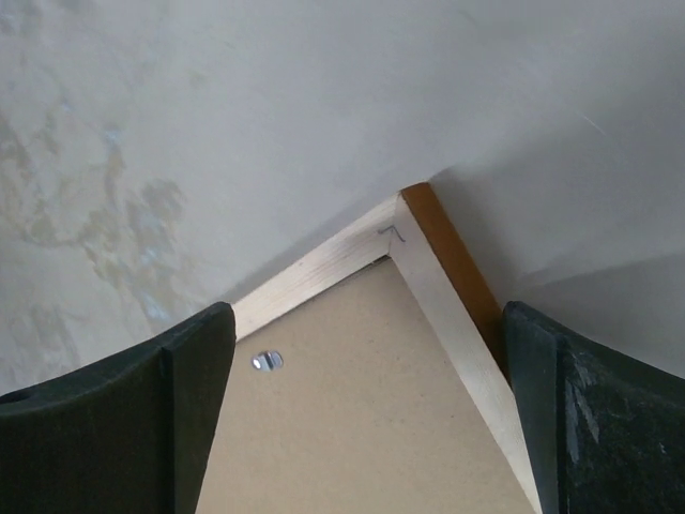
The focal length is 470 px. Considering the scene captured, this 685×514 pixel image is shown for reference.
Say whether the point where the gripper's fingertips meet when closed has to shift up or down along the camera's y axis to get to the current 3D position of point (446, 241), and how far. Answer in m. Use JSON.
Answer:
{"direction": "up", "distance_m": 0.023}

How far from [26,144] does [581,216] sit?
1.170ft

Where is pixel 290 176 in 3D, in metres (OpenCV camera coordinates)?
(-0.021, -0.033, 0.191)

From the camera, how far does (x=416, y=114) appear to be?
0.491ft

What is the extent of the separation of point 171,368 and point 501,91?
114 mm

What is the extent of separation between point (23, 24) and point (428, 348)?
301mm

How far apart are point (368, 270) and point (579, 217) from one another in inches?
3.00

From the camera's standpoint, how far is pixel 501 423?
0.489 feet

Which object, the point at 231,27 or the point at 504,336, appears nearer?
the point at 504,336

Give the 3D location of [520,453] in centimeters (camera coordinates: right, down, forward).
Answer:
(5.8, 6.4, 14.6)

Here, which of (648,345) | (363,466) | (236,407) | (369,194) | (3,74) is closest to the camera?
(648,345)

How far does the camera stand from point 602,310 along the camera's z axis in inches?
5.17

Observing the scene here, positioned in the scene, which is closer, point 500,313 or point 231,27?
point 500,313

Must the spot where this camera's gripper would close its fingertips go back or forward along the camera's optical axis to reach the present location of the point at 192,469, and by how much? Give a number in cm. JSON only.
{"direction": "back", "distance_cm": 3.4}

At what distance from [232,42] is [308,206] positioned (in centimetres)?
7.2

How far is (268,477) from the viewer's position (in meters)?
0.261

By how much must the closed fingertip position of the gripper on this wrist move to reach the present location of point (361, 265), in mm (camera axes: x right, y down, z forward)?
(-1, -15, 24)

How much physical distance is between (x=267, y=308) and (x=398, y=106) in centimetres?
11.0

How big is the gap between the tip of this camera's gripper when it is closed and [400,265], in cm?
2.2

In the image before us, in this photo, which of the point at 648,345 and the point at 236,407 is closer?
the point at 648,345

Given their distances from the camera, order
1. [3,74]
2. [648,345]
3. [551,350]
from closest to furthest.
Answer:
[551,350] < [648,345] < [3,74]

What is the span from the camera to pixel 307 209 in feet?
0.624

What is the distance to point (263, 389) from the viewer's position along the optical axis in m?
0.239

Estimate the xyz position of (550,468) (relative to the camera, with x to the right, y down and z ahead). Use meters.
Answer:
(0.049, 0.050, 0.105)

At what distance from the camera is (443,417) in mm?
172

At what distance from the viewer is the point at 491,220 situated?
0.144 meters

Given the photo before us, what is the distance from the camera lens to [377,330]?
18.1cm
